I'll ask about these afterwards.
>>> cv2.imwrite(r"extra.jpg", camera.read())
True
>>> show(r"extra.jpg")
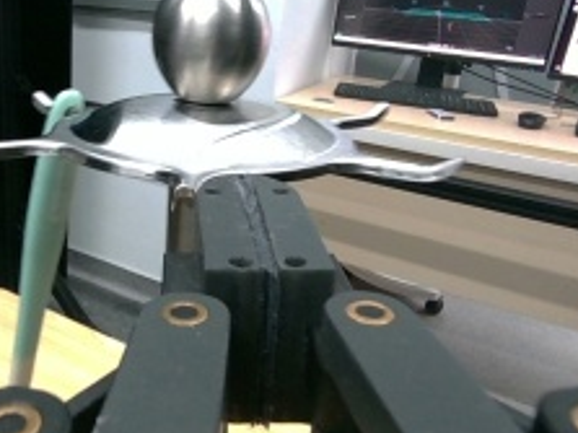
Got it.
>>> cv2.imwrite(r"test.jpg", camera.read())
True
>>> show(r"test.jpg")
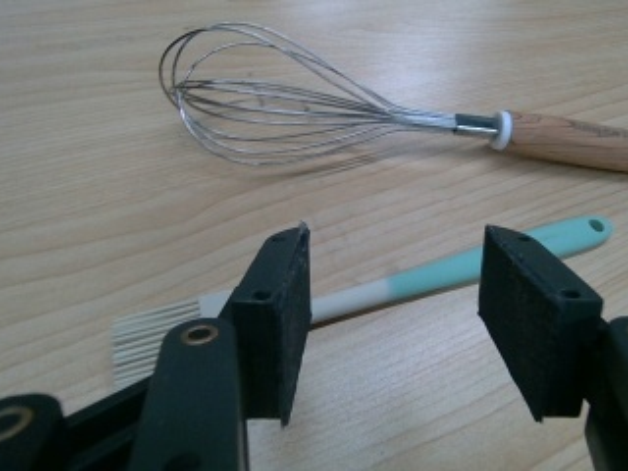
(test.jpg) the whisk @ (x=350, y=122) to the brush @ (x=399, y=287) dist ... 0.10 m
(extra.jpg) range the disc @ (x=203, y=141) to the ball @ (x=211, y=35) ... 0.03 m
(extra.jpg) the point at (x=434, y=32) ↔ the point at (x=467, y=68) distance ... 0.26 m
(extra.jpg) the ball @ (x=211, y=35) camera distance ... 0.14 m
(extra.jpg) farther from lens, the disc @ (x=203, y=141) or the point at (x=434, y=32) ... The point at (x=434, y=32)
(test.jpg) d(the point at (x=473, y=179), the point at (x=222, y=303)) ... 0.13 m
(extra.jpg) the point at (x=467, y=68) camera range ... 1.89 m
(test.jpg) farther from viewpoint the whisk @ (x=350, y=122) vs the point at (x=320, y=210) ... The whisk @ (x=350, y=122)
